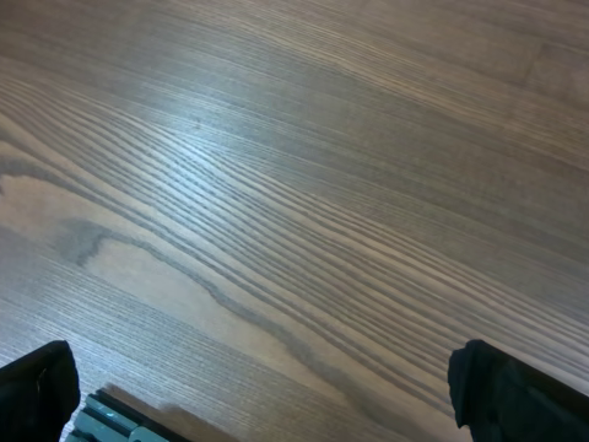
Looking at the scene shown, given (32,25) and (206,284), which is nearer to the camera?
(206,284)

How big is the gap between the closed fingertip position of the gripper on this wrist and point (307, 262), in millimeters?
259

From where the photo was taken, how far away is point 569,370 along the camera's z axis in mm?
329

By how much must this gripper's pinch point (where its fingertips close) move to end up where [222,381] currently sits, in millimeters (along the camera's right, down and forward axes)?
(-55, 103, 242)

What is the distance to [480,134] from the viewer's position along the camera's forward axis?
36.8 centimetres

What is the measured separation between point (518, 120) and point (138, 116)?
0.357m

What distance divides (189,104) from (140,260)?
0.518 ft

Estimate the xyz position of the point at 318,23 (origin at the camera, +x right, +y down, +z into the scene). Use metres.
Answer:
(0.023, -0.195, 0.395)

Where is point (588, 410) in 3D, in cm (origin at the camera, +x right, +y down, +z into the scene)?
(4.6, 3.0, 6.5)

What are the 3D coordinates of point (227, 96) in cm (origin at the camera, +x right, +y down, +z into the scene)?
(-6.6, -12.1, 38.5)

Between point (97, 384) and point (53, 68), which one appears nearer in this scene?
point (97, 384)

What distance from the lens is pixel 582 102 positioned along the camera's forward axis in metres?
0.370

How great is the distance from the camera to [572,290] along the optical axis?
34.1cm

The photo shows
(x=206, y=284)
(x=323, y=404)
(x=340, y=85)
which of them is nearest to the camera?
(x=323, y=404)

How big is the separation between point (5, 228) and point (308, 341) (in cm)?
31.1

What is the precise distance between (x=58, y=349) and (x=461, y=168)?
35.1cm

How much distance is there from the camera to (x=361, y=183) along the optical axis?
364mm

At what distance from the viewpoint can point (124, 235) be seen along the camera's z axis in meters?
0.363

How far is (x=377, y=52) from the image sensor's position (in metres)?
0.387

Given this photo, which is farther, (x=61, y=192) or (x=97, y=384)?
(x=61, y=192)

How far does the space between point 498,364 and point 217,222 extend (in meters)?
0.301

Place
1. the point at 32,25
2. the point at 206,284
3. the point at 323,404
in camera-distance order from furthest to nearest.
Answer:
the point at 32,25
the point at 206,284
the point at 323,404

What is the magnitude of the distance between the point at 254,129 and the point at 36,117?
228 millimetres

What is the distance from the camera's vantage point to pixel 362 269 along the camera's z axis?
350 millimetres

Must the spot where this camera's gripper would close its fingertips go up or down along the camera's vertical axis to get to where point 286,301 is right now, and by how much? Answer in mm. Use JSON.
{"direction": "down", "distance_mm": 36}

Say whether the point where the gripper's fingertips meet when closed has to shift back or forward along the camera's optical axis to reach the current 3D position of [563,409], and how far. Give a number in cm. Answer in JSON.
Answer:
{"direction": "back", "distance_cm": 2.7}

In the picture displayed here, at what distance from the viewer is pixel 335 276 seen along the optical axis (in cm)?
35.0
